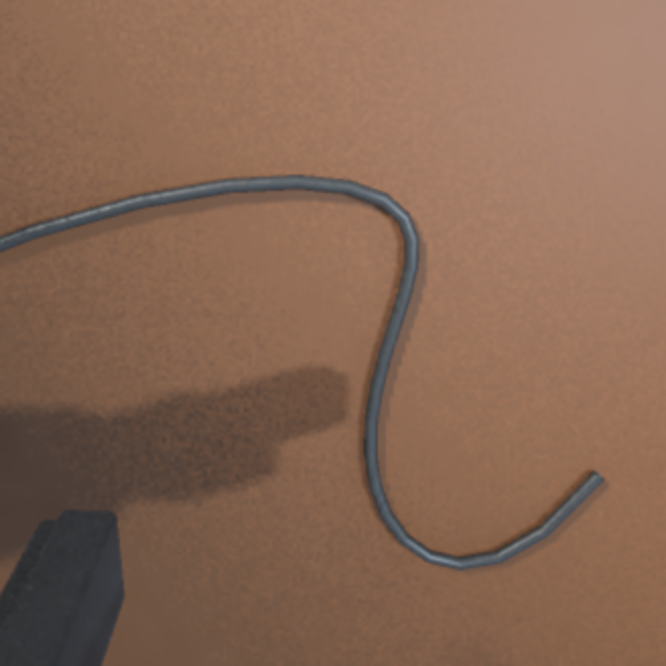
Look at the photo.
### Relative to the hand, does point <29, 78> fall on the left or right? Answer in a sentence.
To line up with point <29, 78>, the gripper must shift left.

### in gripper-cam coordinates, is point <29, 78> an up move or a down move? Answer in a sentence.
To aim directly at point <29, 78>, the end effector must shift, in its own camera frame, up.

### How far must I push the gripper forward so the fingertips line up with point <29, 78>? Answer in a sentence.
The forward offset of point <29, 78> from the gripper's fingertips along the gripper's pointing direction is 87 millimetres.

